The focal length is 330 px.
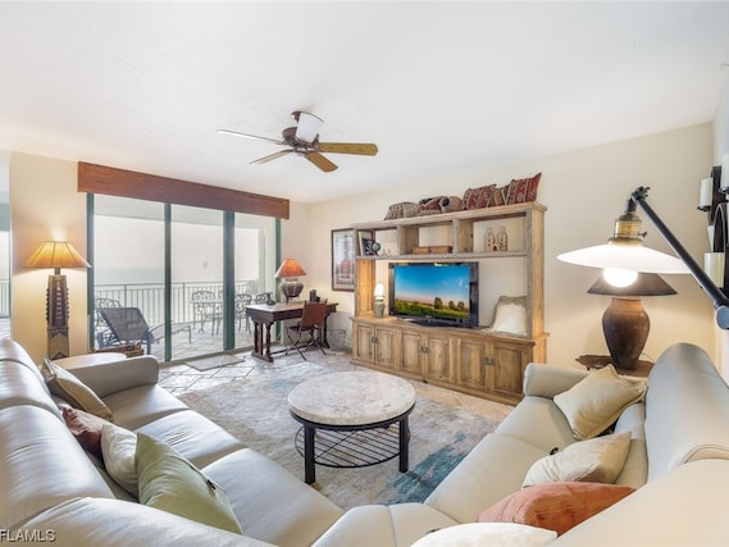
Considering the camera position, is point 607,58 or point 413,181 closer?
point 607,58

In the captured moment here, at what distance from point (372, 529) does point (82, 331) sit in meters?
4.37

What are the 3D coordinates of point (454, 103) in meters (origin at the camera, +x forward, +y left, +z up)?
(2.36, -0.65, 1.22)

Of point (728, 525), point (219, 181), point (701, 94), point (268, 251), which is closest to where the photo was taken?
point (728, 525)

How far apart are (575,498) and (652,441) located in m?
0.48

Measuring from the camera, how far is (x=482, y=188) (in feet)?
11.9

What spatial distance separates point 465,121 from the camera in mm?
2644

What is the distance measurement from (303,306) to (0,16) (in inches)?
151

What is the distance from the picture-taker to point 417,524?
116 centimetres

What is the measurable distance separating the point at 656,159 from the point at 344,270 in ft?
13.5

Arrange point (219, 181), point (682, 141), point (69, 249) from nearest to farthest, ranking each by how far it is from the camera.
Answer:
point (682, 141), point (69, 249), point (219, 181)

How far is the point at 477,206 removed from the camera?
3621mm

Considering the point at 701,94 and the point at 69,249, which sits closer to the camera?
the point at 701,94

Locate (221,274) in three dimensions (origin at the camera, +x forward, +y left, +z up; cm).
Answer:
(518, 216, -2)

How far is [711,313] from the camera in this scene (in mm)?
2563

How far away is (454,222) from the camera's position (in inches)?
144

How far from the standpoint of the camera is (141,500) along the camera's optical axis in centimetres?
99

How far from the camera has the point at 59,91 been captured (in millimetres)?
2327

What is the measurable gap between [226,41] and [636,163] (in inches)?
131

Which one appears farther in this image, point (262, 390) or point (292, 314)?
point (292, 314)

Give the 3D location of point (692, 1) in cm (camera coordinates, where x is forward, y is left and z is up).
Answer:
(142, -148, 122)

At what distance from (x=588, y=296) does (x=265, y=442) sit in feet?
10.4

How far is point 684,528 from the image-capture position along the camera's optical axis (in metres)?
0.53
